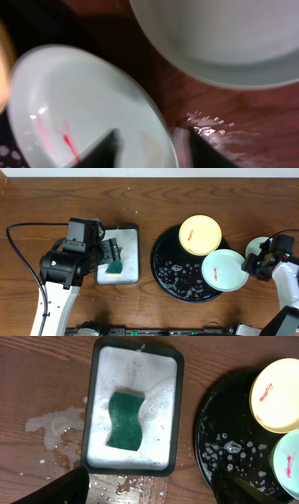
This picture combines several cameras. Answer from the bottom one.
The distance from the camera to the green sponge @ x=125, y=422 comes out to 30.6 cm.
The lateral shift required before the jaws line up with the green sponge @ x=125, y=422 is 5.2 cm left.
